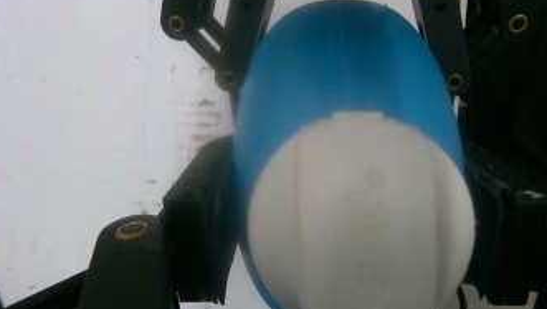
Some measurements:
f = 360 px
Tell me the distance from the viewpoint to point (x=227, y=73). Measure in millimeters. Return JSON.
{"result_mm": 116}
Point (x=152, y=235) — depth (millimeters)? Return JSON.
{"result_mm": 71}
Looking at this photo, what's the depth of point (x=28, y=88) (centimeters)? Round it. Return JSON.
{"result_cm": 39}
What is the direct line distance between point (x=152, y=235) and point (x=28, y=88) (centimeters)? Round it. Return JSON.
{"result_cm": 40}
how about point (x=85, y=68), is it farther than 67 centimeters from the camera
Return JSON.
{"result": false}
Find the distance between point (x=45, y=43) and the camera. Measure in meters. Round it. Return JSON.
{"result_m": 0.38}
